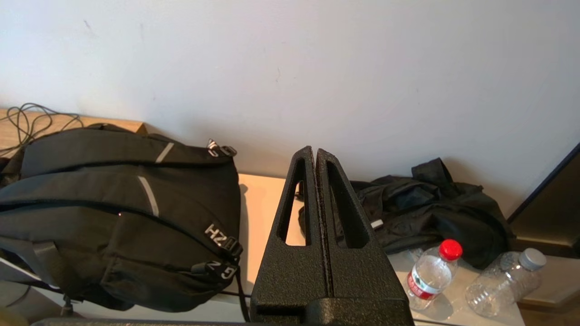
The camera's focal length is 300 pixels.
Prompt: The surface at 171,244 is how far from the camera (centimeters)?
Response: 51.4cm

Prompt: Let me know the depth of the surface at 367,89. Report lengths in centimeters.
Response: 63.5cm

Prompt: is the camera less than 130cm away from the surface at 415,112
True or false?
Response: true

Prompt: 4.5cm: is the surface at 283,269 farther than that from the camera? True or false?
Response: true

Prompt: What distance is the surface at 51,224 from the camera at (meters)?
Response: 0.477m

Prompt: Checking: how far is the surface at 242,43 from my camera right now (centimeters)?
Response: 60.8cm

